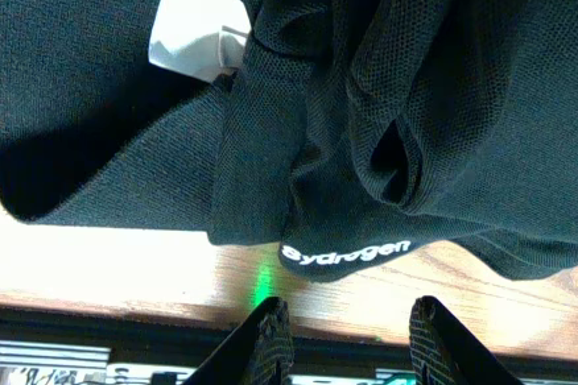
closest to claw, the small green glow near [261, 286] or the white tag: the white tag
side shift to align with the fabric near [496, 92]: 3.6 cm to the right
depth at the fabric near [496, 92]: 10.3 cm
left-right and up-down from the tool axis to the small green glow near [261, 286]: 5.5 cm to the left / 11.1 cm down
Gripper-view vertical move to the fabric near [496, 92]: up
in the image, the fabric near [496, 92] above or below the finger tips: above
